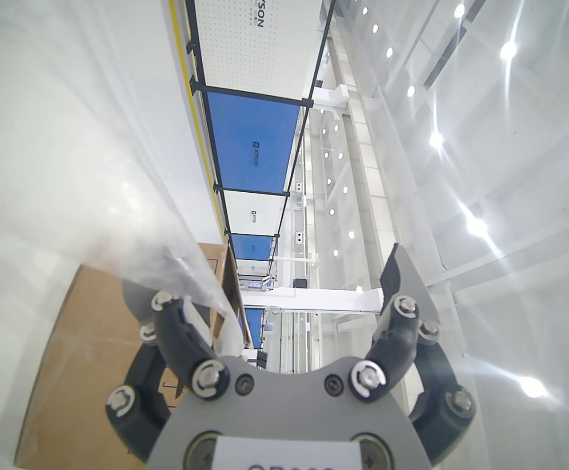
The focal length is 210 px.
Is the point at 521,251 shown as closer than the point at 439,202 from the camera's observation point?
Yes

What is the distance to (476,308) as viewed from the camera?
3680mm

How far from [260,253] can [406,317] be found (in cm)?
537.6

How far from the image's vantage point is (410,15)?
4.641 meters

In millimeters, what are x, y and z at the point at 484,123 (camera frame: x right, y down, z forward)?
(3552, -2035, 3620)

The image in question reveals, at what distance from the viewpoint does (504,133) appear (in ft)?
10.818

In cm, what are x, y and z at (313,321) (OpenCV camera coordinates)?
(78.3, 289.4, 711.4)

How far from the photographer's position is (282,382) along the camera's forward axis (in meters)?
0.060

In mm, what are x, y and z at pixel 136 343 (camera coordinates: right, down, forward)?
(-151, 107, 201)

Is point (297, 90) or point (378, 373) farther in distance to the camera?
point (297, 90)

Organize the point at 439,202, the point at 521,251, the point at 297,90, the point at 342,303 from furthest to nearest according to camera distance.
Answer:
the point at 342,303 → the point at 439,202 → the point at 521,251 → the point at 297,90

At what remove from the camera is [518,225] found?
123.44 inches

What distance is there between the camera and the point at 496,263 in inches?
132.85

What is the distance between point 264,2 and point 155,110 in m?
1.134

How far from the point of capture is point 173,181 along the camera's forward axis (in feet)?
6.160

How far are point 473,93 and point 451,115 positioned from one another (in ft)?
1.804

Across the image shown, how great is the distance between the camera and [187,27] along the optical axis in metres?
1.641

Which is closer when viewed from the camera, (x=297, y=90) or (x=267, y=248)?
(x=297, y=90)

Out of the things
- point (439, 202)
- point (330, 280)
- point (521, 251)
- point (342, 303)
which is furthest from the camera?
point (330, 280)

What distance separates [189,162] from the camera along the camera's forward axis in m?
2.208

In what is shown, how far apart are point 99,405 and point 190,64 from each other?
2479mm

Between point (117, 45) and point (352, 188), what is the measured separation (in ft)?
21.547

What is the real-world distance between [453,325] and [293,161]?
14.603 feet
